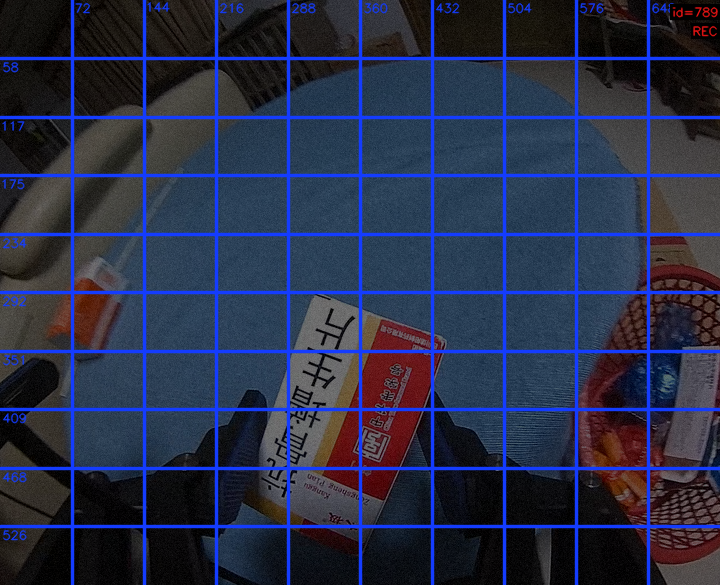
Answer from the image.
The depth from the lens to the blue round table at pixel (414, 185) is two hundred ninety-nine millimetres.
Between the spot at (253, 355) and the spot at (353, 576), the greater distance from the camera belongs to the spot at (253, 355).
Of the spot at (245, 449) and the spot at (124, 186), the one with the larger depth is the spot at (124, 186).
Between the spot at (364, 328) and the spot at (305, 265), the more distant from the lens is the spot at (305, 265).
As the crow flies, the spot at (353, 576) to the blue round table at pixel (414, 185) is three hundred six millimetres.
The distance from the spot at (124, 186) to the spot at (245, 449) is eight hundred fourteen millimetres.
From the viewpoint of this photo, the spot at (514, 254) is two hundred fifteen millimetres away.
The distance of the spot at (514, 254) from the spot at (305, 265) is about one hundred seventy-two millimetres.
